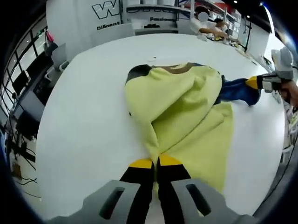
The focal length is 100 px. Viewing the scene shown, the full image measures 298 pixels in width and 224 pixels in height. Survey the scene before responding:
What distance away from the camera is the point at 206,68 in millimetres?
176

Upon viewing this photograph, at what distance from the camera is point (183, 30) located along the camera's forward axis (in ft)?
3.815

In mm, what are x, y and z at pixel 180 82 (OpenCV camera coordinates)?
(44, -45, 141)

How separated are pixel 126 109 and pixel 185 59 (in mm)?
303

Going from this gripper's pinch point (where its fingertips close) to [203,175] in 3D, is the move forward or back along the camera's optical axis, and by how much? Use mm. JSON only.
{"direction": "back", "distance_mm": 25}

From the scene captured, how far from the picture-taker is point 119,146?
0.480ft

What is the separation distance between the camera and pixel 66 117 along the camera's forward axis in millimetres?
183

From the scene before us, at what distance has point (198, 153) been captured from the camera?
4.70 inches

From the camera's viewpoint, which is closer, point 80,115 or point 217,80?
point 217,80

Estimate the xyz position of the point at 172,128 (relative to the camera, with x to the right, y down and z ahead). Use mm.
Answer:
(29, 23, 133)

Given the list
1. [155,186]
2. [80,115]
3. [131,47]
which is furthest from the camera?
[131,47]

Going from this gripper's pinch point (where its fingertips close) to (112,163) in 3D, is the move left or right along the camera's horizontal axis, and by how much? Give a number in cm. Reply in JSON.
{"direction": "left", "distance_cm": 5.7}

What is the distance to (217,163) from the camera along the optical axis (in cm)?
10.7

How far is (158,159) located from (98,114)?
6.05 inches

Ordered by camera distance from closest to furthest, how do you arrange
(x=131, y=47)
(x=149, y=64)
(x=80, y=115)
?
(x=80, y=115), (x=149, y=64), (x=131, y=47)

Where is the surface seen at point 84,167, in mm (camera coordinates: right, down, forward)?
(-114, 95, 120)

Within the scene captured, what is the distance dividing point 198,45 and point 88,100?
27.70 inches

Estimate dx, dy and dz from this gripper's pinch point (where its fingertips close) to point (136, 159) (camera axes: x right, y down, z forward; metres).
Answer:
(-0.020, 0.019, 0.010)

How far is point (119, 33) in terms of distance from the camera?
708 millimetres

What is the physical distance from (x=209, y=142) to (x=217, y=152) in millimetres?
21

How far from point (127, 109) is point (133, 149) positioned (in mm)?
79

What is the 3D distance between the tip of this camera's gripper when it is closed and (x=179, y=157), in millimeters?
42

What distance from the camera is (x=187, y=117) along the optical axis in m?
0.135

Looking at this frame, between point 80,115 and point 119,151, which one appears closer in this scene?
point 119,151

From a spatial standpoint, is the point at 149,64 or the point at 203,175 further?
the point at 149,64

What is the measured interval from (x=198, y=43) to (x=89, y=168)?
0.866 m

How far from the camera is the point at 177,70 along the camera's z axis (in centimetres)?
23.2
